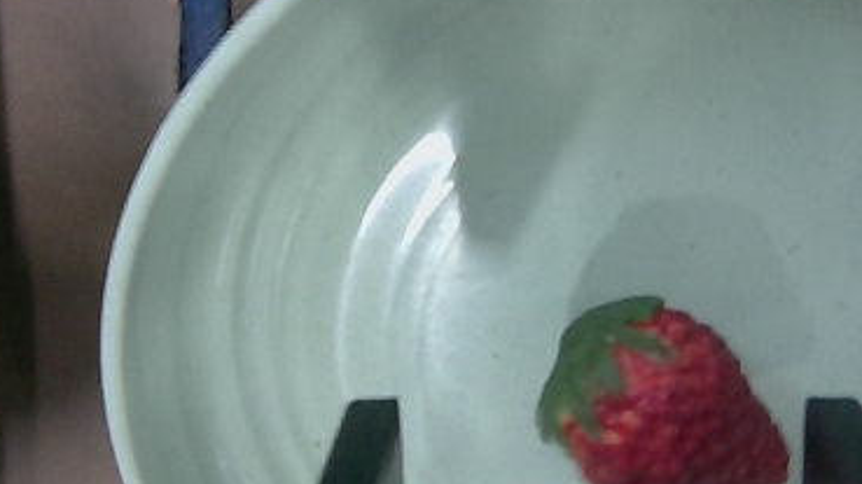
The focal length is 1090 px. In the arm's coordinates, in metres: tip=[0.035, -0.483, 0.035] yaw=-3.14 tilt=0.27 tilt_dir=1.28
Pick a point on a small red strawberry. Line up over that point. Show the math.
Small red strawberry: pixel (650, 400)
Going straight down, the gripper lands at: (607, 398)
Error right in the picture: about 0.007 m
Error up in the picture: about 0.000 m
Picture right, in the arm's axes = (cos(yaw), sin(yaw)) = (cos(-3.14), sin(-3.14)) = (-1.000, -0.002)
Picture up, in the arm's axes = (-sin(yaw), cos(yaw)) = (0.002, -1.000)
Move = error right * picture right + error up * picture up = 0.007 * (-1.000, -0.002) + 0.000 * (0.002, -1.000) = (-0.007, 0.000) m
New position = tip + move = (0.035, -0.483) + (-0.007, 0.000) = (0.028, -0.483) m
Length of the move = sqrt((-0.007)^2 + 0.000^2) = 0.007 m
Already lined up (within 0.02 m)? 0.007 < 0.02, so yes
